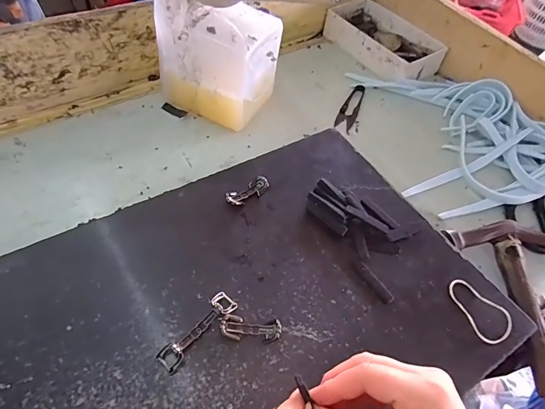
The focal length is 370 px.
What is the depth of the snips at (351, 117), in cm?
54.4
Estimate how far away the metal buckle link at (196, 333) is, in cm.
30.2
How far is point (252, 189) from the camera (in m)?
0.385
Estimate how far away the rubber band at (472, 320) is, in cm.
33.6
